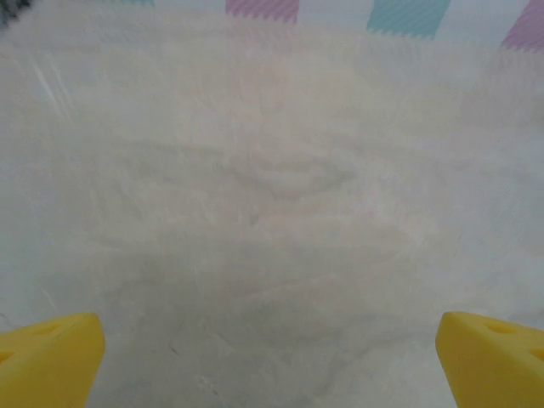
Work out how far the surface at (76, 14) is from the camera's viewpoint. 35.4 cm
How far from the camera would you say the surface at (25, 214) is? 20.0 cm
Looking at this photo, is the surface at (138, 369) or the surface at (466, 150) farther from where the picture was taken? the surface at (466, 150)
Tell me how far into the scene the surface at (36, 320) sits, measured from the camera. 16.4 cm
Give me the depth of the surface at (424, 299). 19.0 cm
